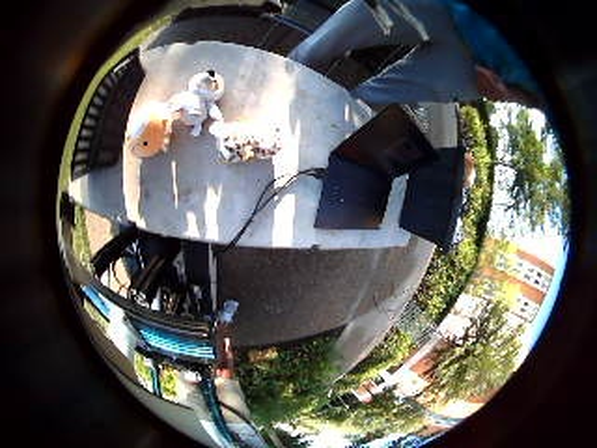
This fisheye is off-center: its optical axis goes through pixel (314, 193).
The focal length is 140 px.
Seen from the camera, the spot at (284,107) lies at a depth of 33.7 cm.
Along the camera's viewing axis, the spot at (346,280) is 137.6 cm out.
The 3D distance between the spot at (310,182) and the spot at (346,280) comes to 134.8 cm.
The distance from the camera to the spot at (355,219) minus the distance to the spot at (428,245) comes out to -186.7 cm.
